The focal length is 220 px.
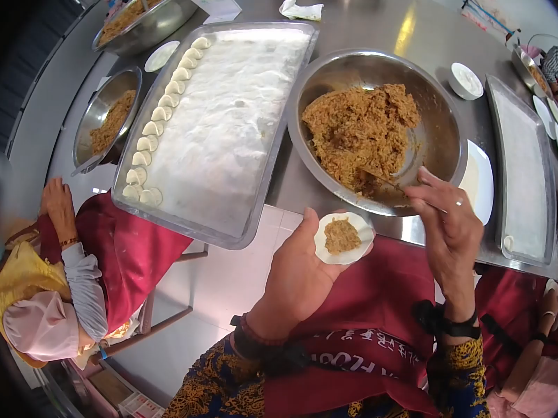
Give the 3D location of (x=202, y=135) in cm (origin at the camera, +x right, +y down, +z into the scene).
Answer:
(-15.1, -14.0, 37.9)

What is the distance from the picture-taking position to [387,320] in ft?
0.98

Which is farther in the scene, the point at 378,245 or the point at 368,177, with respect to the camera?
the point at 378,245

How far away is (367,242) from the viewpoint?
25.3 cm

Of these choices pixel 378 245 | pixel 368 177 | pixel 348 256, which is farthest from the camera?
pixel 378 245

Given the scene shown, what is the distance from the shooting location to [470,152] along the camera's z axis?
0.927ft

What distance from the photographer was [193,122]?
0.39 meters

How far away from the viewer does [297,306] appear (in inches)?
8.33

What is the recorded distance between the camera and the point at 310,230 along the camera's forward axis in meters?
0.23

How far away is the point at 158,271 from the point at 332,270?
46.2cm

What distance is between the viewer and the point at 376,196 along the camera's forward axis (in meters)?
0.30

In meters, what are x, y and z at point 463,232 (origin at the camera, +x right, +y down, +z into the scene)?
(0.168, 0.021, 0.142)

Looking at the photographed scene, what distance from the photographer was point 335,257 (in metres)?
0.25

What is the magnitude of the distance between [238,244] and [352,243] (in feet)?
0.51

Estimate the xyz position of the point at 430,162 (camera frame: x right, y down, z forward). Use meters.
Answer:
(0.258, -0.081, 0.294)

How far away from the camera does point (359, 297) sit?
14.63 inches

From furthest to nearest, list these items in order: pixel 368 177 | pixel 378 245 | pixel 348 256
pixel 378 245
pixel 368 177
pixel 348 256

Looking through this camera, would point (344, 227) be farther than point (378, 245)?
No

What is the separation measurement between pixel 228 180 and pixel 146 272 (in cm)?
32.5

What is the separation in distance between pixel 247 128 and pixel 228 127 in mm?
38

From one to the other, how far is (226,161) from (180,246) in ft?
1.03

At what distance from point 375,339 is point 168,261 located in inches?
20.43
